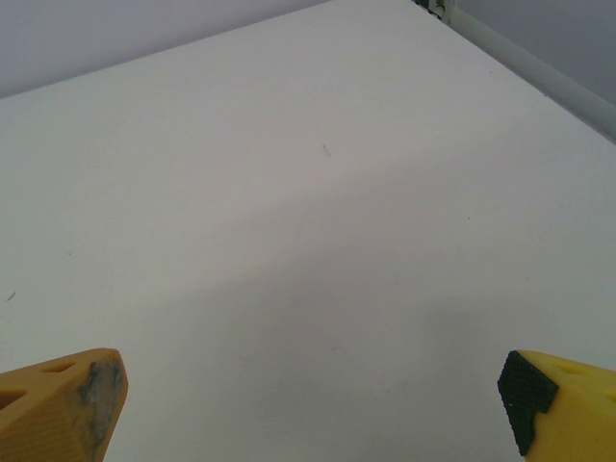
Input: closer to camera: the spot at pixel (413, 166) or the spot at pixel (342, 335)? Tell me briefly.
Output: Pretty sure it's the spot at pixel (342, 335).
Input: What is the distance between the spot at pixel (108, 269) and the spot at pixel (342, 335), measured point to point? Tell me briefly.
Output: About 13.9 centimetres, straight-line.
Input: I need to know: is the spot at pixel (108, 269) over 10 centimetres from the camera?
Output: yes
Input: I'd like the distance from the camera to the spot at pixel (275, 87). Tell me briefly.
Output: About 30.9 centimetres.
